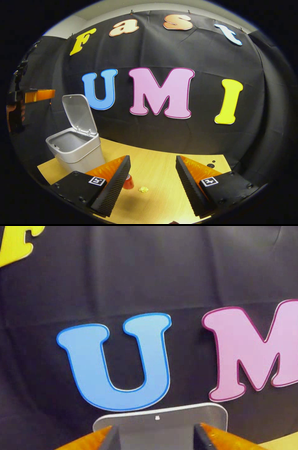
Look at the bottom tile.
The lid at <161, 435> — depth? 10.5 inches
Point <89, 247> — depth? 20.5 inches
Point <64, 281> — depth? 20.8 inches
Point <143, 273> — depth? 20.4 inches
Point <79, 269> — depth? 20.7 inches
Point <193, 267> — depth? 20.1 inches
